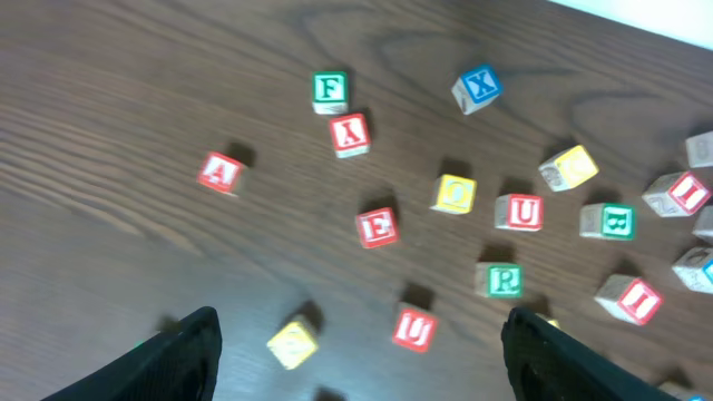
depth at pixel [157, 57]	36 centimeters.
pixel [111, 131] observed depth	35 centimeters.
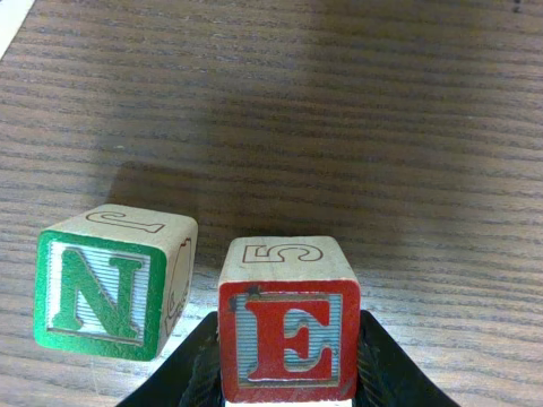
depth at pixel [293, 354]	8 centimeters.
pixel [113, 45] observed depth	10 centimeters.
